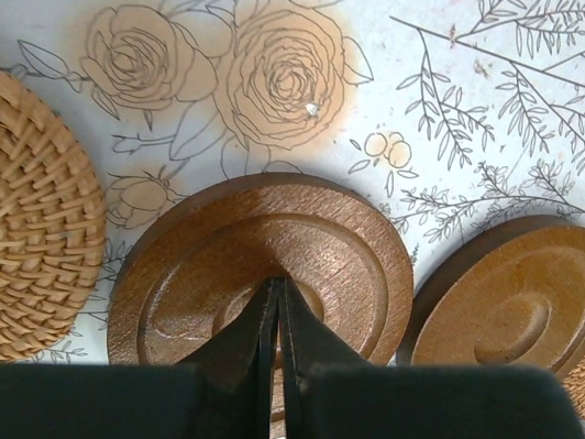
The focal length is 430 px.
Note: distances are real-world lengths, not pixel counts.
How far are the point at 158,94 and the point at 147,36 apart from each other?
0.014m

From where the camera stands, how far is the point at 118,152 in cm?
12.0

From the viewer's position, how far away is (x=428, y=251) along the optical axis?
16.9 centimetres

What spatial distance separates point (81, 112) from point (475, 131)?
0.127 meters

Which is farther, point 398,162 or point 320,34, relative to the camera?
point 398,162

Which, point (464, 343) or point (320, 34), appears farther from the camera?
point (464, 343)

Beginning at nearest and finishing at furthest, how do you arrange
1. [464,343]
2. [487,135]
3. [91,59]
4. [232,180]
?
[91,59] → [232,180] → [487,135] → [464,343]

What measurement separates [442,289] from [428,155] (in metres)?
0.053

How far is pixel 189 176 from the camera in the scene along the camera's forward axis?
0.422 feet

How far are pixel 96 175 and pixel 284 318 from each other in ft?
0.218

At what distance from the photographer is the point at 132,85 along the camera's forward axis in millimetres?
114

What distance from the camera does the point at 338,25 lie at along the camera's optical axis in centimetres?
12.5

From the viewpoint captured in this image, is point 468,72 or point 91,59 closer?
point 91,59

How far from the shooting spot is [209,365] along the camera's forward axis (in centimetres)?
7.5

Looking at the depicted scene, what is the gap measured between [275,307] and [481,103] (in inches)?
3.91

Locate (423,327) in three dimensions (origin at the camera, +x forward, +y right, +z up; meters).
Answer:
(0.170, 0.052, -0.043)

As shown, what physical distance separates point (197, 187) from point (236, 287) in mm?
35

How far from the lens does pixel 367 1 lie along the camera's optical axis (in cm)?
12.4

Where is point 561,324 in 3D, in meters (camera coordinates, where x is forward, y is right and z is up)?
(0.201, 0.128, -0.050)

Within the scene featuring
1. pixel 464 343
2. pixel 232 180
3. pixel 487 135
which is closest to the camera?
pixel 232 180

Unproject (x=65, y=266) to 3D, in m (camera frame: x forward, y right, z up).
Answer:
(0.120, -0.065, -0.014)

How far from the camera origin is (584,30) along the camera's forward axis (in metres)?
0.150

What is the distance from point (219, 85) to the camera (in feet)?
0.398
